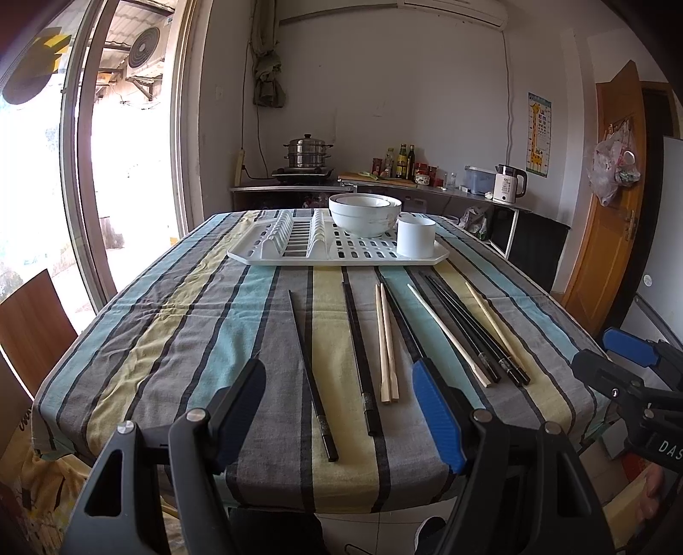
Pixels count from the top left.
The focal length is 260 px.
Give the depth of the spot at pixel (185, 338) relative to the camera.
249 mm
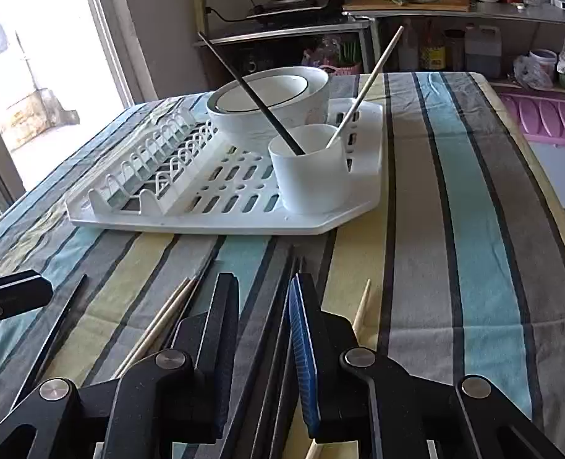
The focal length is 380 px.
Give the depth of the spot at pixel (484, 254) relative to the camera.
279 mm
